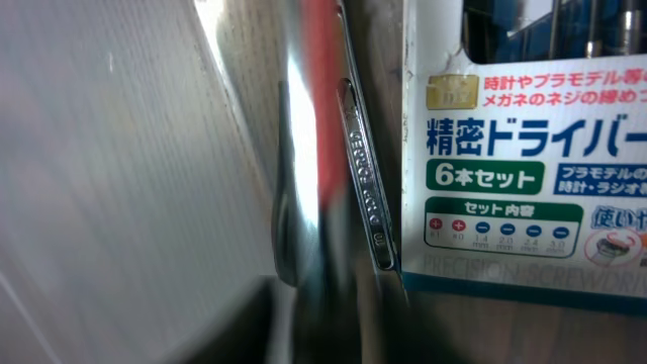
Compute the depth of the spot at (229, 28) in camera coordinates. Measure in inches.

~4.7 in

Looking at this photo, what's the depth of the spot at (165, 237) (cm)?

~16.6 cm

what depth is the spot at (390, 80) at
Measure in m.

~0.110 m

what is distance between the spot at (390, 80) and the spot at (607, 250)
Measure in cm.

~7.8 cm

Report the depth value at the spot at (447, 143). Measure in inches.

~3.5 in

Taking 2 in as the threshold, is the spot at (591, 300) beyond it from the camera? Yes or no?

yes

